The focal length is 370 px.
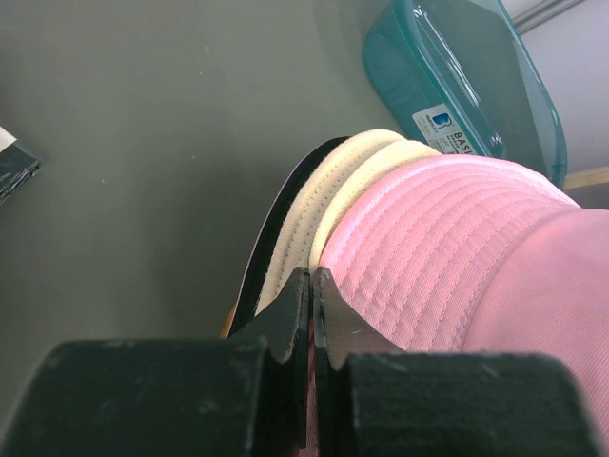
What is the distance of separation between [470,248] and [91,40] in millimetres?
267

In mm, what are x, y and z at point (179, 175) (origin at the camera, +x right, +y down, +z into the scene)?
(-94, -39, 268)

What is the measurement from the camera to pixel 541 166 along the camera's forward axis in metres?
0.56

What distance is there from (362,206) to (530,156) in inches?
21.35

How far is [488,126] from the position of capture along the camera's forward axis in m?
0.59

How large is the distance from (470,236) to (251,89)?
24.4 centimetres

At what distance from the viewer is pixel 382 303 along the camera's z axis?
135 mm

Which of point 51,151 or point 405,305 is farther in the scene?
point 51,151

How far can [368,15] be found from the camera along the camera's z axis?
1.468ft

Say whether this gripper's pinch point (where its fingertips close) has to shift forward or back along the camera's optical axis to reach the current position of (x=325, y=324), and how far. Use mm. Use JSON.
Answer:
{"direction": "back", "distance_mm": 61}

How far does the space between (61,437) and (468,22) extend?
624 mm

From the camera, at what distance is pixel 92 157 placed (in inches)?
9.22

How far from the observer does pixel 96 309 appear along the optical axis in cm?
22.1

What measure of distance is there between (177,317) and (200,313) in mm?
16

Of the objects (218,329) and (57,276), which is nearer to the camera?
(57,276)

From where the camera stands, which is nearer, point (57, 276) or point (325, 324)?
point (325, 324)

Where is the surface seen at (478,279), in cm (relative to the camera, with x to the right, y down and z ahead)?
(6.0, 1.8, 13.2)

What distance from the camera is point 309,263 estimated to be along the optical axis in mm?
144

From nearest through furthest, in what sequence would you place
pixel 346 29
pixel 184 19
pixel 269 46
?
pixel 184 19
pixel 269 46
pixel 346 29

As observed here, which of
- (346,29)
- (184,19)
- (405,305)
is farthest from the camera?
(346,29)

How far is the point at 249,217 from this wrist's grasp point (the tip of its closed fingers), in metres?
0.16

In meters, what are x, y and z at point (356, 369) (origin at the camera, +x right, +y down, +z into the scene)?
(0.004, 0.013, 0.033)

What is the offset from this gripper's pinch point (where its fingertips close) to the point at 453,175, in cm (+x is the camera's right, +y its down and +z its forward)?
(6.3, -4.3, 1.6)

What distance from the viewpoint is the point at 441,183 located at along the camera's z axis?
0.531 ft

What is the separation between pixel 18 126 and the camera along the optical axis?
0.21 m

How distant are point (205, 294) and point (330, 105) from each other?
22.9 centimetres

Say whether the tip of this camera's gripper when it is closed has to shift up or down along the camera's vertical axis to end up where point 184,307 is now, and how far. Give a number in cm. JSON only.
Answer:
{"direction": "down", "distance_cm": 3.4}
